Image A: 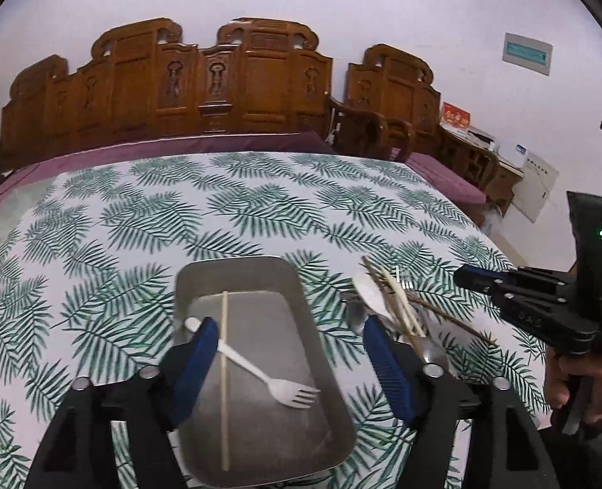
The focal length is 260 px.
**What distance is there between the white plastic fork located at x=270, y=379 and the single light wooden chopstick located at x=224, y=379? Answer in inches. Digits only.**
1.7

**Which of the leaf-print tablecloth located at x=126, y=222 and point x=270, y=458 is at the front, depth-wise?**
point x=270, y=458

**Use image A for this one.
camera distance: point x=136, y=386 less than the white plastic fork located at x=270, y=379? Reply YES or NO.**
YES

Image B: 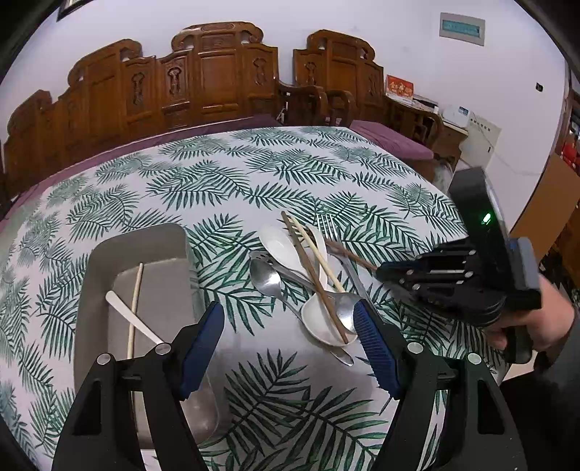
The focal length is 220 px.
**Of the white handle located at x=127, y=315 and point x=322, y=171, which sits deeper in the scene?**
point x=322, y=171

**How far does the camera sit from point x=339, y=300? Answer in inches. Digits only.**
8.0

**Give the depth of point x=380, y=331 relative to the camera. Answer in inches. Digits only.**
3.2

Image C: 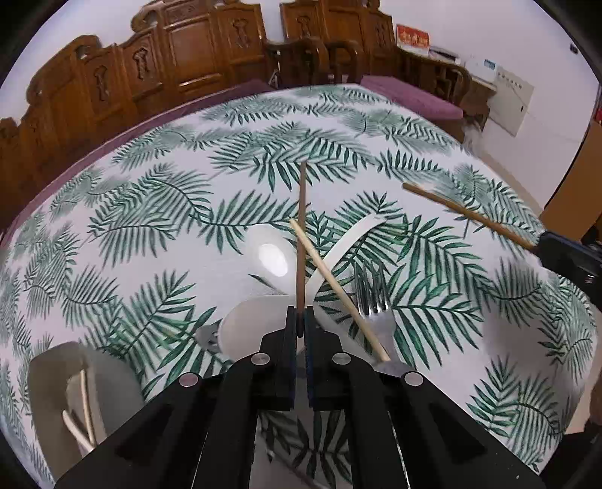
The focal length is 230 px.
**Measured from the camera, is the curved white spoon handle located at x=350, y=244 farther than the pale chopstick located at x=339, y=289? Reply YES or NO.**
YES

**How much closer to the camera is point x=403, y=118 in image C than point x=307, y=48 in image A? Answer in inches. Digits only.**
28.0

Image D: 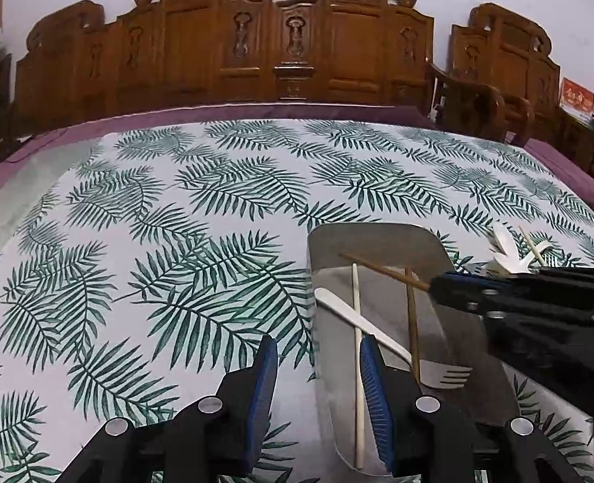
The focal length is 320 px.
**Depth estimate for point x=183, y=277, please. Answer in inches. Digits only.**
11.9

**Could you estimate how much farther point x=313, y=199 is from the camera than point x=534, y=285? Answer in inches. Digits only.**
10.6

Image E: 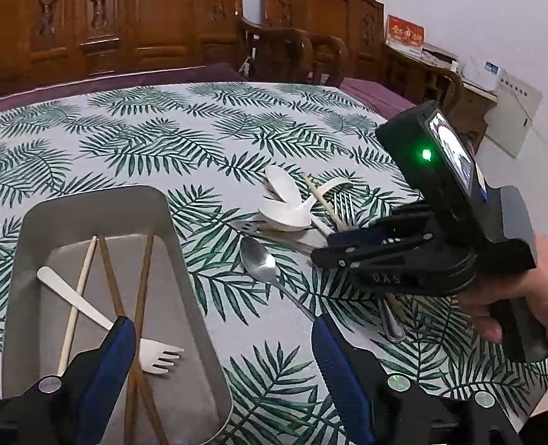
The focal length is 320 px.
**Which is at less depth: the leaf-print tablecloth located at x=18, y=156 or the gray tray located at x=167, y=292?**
gray tray

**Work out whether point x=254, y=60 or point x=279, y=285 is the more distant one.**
point x=254, y=60

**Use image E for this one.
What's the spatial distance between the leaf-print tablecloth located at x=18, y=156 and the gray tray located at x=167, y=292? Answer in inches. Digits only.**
13.8

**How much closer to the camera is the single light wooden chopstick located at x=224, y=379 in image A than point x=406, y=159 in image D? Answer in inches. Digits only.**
13.4

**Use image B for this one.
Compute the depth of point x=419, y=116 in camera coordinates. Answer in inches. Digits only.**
41.5

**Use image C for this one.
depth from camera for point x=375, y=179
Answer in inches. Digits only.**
9.7

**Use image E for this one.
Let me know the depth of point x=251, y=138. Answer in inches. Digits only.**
18.8

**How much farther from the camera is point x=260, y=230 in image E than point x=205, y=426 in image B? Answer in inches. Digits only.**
7.5

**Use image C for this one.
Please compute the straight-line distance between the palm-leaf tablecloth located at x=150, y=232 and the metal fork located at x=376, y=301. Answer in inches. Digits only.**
9.0

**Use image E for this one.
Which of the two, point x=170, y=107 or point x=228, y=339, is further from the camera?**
point x=170, y=107

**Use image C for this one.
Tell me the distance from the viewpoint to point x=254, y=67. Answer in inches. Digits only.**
31.9

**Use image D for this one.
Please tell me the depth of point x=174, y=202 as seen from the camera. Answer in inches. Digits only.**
15.9

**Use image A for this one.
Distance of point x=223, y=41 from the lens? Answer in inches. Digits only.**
37.3

